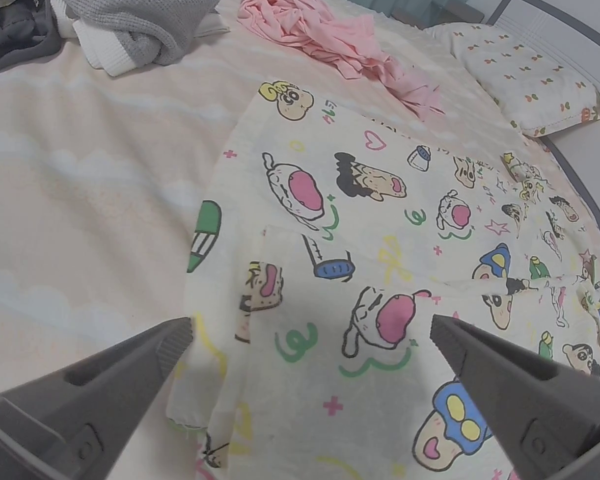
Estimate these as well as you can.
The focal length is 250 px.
- Tell me the distance between the camera and the surface at (163, 55). In inches, please.
- 7in
- If I'm looking through this camera, how far away is the surface at (358, 55)? In inches, please.
- 10in
- depth of the surface at (526, 157) relative to the surface at (401, 350), how much more
In inches, please.
- 11in
